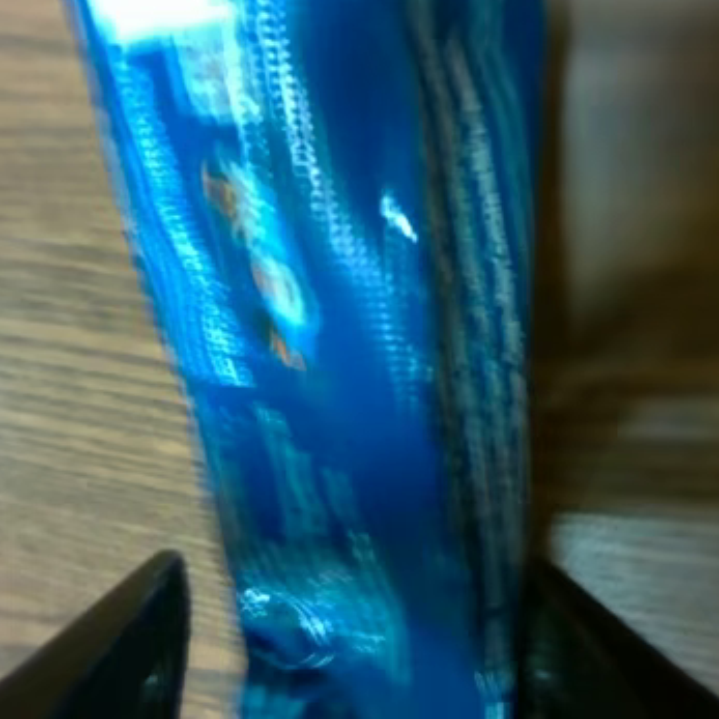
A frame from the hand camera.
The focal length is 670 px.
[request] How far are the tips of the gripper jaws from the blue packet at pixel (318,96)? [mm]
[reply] around 67 mm
